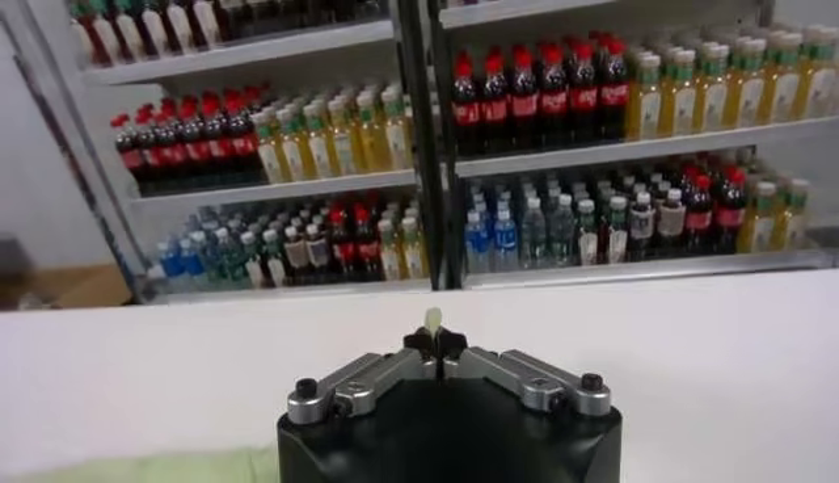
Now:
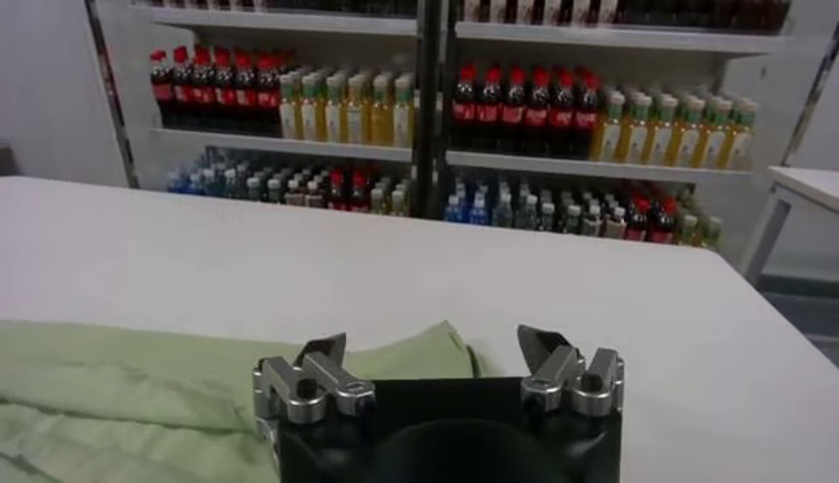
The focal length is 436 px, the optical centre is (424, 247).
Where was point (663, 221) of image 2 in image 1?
[732, 195]
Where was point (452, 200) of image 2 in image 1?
[472, 216]
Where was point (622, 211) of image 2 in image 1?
[677, 194]
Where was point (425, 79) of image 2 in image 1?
[415, 85]
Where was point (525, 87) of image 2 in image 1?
[534, 70]
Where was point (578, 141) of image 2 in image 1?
[610, 120]
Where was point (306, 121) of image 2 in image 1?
[290, 160]
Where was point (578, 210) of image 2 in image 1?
[623, 202]
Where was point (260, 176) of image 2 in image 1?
[254, 229]
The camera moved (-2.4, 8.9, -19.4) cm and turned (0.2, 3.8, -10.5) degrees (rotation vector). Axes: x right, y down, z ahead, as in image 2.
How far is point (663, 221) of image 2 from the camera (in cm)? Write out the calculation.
In image 1: (732, 195)
Lens distortion: small
With the camera's turn undone = (732, 195) rotated by (-0.2, -3.8, 10.5) degrees = (695, 251)
Shift in x = 695 − 663 = 32 px
Pixels from centre = 695 − 424 = 271 px
Depth = (focal length × move right − pixels from centre × move ahead) ÷ shift = (436 × (-2.4) − 271 × (-19.4)) ÷ 32 = (-1046.4 − (-5257.4)) ÷ 32 = 4211 ÷ 32 = 131.6 cm
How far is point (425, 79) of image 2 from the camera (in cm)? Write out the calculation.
In image 1: (415, 85)
Lens distortion: small
With the camera's turn undone = (415, 85) rotated by (-0.2, -3.8, 10.5) degrees = (416, 85)
Shift in x = 416 − 425 = -9 px, too small to triangulate
Depth by eye ≈ 115.7 cm
